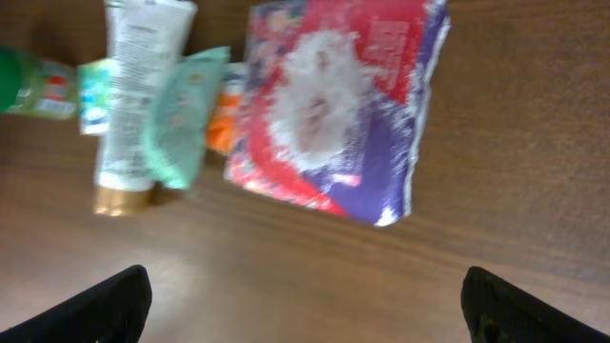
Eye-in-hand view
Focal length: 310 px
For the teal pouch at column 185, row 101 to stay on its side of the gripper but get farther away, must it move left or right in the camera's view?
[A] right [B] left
[B] left
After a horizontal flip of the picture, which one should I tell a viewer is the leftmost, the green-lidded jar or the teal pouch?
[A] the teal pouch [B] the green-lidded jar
[A] the teal pouch
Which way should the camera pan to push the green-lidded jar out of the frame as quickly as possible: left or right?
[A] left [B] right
[B] right
